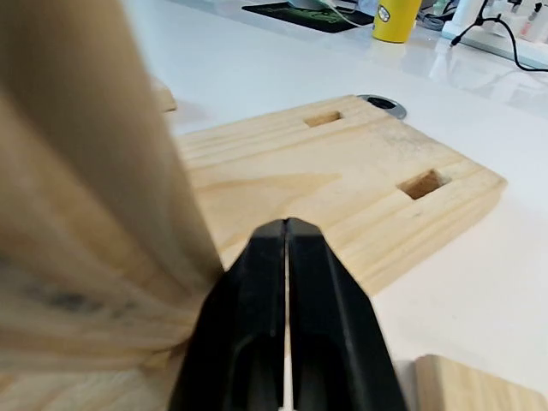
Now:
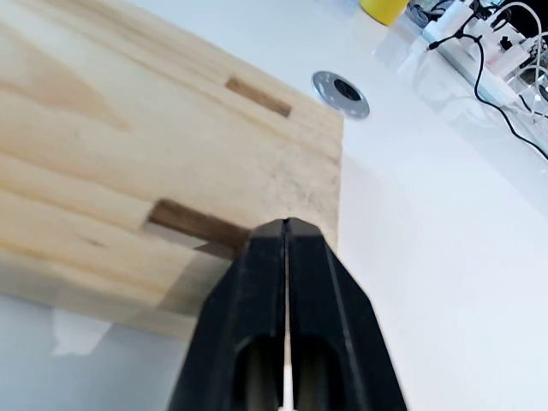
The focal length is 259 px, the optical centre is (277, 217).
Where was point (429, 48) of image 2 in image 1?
[452, 44]
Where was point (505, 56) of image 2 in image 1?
[537, 20]
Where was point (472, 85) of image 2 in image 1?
[511, 59]
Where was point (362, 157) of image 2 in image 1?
hidden
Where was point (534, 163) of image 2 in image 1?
out of view
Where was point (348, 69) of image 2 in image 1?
[381, 89]
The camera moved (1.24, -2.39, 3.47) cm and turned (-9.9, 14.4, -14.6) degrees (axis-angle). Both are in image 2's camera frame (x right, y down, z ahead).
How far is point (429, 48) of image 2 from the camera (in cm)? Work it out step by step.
Match in image 1: (452, 44)
Lens distortion: small
Corrected for the turn = (452, 44) rotated by (9.9, -14.4, 14.6) degrees = (424, 47)
Parallax in x = 424 − 429 = -5 px, too small to triangulate
Estimated depth ≈ 47.3 cm
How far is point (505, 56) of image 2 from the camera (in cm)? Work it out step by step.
Match in image 1: (537, 20)
Lens distortion: too large to triangulate
Estimated depth ≈ 47.6 cm
